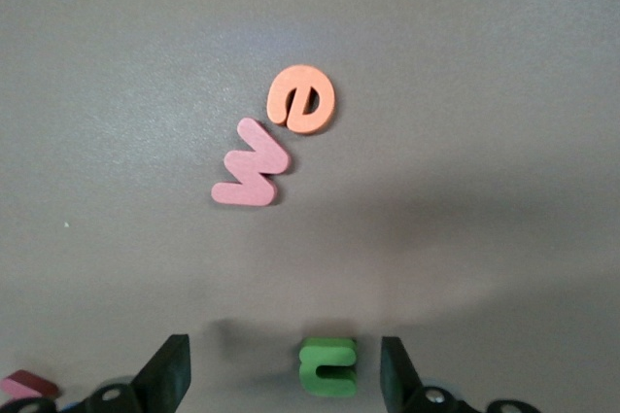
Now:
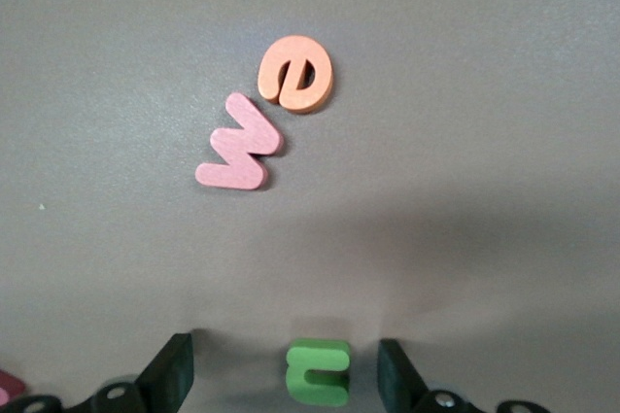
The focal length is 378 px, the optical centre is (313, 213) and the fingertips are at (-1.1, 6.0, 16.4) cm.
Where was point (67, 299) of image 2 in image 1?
[93, 308]
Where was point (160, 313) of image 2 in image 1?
[181, 319]
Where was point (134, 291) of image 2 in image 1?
[156, 299]
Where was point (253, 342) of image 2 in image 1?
[267, 341]
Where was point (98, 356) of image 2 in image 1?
[124, 359]
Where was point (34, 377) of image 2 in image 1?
[66, 380]
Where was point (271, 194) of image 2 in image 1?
[281, 208]
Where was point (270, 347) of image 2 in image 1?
[284, 345]
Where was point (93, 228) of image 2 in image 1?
[115, 243]
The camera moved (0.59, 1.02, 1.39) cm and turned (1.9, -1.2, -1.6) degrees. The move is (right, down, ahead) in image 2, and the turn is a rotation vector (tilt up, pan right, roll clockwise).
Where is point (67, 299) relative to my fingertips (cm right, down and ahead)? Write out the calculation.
Same point in image 1: (93, 308)
Lens distortion: small
Corrected for the turn = (93, 308) rotated by (-1.9, 1.2, 1.6) degrees = (99, 314)
Parallax in x = 99 - 67 = 32 px
Pixels from centre = 99 - 313 = -214 px
Depth = (focal length · move right - pixels from centre · move ahead) / parallax = (378 · 0.59 - (-214) · 1.39) / 32 = (223.02 - (-297.46)) / 32 = 520.48 / 32 = 16.3 cm
Right of the camera ≈ -10.8 cm
Down from the camera ≈ 3.8 cm
From the fingertips = (right, down, depth) - fingertips = (-10.8, 3.8, 16.3) - (-1.1, 6.0, 16.4) = (-9.7, -2.2, -0.1) cm
Would closing now pinch that exact spot? no
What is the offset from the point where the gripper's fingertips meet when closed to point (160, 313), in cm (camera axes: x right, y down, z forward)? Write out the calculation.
Same point in image 1: (181, 319)
Lens distortion: small
Corrected for the turn = (181, 319) rotated by (-1.9, 1.2, 1.6) degrees = (186, 328)
Parallax in x = 186 - 160 = 26 px
Pixels from centre = 186 - 313 = -127 px
Depth = (focal length · move right - pixels from centre · move ahead) / parallax = (378 · 0.59 - (-127) · 1.39) / 26 = (223.02 - (-176.53)) / 26 = 399.55 / 26 = 15.4 cm
Right of the camera = (x - centre x) · depth / focal length = (160 - 313) · 15.4 / 378 = -6.2 cm
Down from the camera = (y - centre y) · depth / focal length = (313 - 213) · 15.4 / 378 = 4.1 cm
From the fingertips = (right, down, depth) - fingertips = (-6.2, 4.1, 15.4) - (-1.1, 6.0, 16.4) = (-5.1, -1.9, -1.0) cm
Would closing now pinch that exact spot? no
